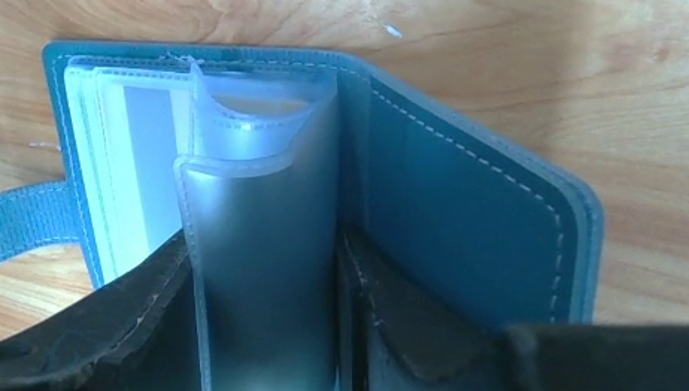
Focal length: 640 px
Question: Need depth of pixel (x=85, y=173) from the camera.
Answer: around 16.9 centimeters

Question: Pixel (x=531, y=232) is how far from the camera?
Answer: around 9.1 centimeters

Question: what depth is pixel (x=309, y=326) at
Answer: around 11.9 centimeters

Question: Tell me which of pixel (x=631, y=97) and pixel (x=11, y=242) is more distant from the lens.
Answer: pixel (x=11, y=242)

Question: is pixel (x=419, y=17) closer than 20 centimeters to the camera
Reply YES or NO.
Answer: YES

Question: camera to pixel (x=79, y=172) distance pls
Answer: around 17.0 centimeters

